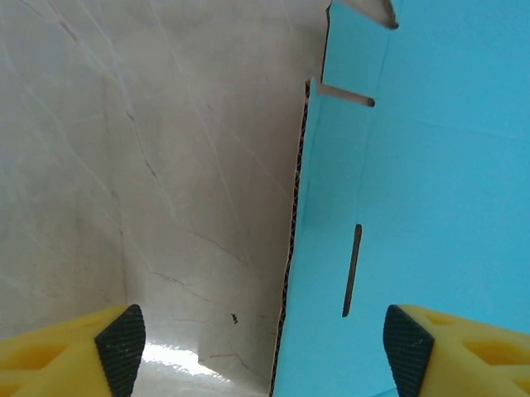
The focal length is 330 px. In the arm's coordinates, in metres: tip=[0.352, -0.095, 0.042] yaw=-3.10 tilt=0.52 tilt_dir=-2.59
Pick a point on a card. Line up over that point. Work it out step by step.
Card: pixel (431, 208)
Spot straight below the gripper: (232, 287)
Error right in the image ~ 0.096 m
Error up in the image ~ 0.018 m
Image right, in the arm's axes = (cos(yaw), sin(yaw)) = (cos(-3.10), sin(-3.10)) = (-0.999, -0.042)
Image up, in the arm's axes = (-sin(yaw), cos(yaw)) = (0.042, -0.999)
Move = error right * image right + error up * image up = 0.096 * (-0.999, -0.042) + 0.018 * (0.042, -0.999) = (-0.095, -0.022) m
Goal = tip + move = (0.352, -0.095) + (-0.095, -0.022) = (0.257, -0.117) m
Length of the move = sqrt((-0.095)**2 + (-0.022)**2) = 0.098 m
Lined up before moving (within 0.02 m)? 0.098 >= 0.02, so no
